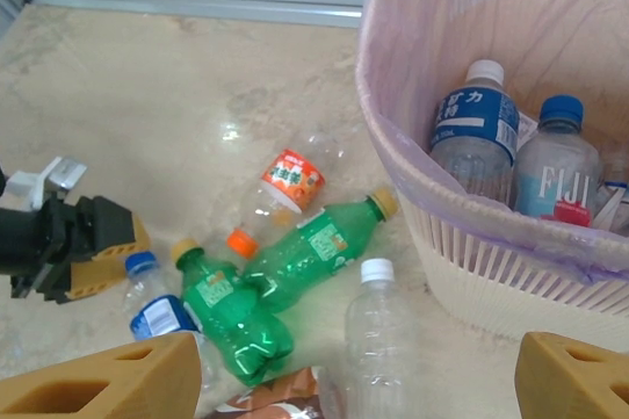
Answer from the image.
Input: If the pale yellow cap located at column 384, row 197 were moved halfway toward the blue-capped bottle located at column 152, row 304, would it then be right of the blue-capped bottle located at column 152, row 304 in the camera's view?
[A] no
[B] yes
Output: B
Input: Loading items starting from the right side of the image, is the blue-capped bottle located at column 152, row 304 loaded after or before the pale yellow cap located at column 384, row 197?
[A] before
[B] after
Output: B
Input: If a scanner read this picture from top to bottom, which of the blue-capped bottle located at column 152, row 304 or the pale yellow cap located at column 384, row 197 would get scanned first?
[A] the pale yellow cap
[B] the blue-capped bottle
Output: A
